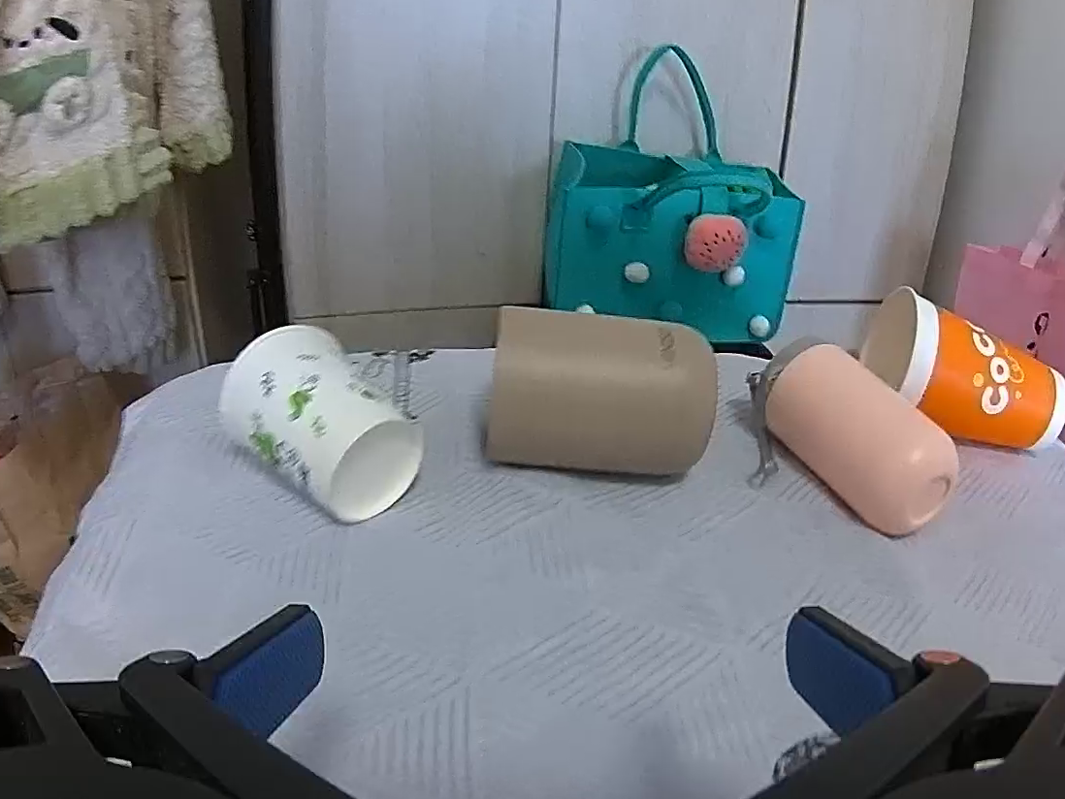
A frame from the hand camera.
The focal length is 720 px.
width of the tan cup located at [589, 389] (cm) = 7.2
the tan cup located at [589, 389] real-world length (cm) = 10.1
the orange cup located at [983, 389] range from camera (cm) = 37.6
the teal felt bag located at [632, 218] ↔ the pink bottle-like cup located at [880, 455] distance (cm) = 51.4
